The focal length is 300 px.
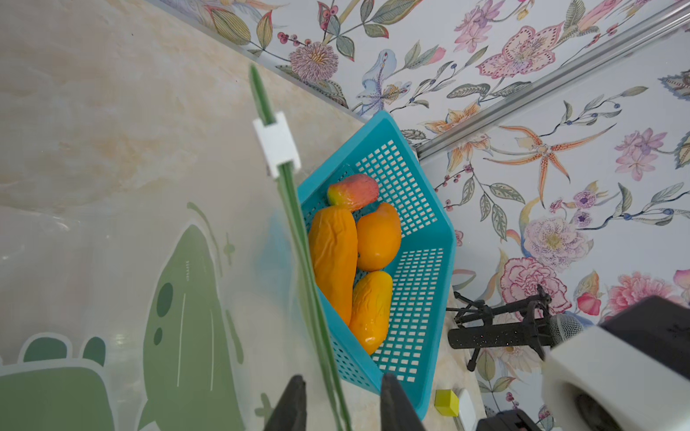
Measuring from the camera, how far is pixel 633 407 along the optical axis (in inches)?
2.72

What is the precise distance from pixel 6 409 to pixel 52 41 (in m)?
0.272

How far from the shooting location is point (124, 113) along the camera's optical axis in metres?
0.288

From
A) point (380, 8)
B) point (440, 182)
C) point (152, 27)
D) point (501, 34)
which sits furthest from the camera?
point (440, 182)

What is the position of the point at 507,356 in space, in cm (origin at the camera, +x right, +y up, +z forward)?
(39.7, -32.4, 71.3)

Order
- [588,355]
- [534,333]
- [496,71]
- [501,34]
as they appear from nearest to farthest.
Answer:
1. [588,355]
2. [534,333]
3. [501,34]
4. [496,71]

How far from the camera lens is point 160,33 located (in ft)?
1.133

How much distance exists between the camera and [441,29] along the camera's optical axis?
20.37 inches

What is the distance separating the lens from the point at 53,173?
0.767 ft

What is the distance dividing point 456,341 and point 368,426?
0.309 m

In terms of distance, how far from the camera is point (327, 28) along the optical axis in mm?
471

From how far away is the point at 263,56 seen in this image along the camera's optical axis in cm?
49.3

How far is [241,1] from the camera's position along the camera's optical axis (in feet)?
1.330

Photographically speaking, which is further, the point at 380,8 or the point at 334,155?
the point at 380,8

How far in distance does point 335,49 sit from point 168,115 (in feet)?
0.993

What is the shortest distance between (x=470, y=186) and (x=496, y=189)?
0.219 feet

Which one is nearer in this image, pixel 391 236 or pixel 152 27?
pixel 152 27

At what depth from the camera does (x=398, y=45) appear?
1.737ft

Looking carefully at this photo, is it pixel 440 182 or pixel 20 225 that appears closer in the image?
pixel 20 225

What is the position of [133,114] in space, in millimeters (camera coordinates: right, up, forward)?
(-208, 92, 293)

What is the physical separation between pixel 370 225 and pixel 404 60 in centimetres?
31.8

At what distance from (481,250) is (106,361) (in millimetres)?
773

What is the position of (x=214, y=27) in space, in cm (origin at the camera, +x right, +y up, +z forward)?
(-18.8, 25.2, 43.4)
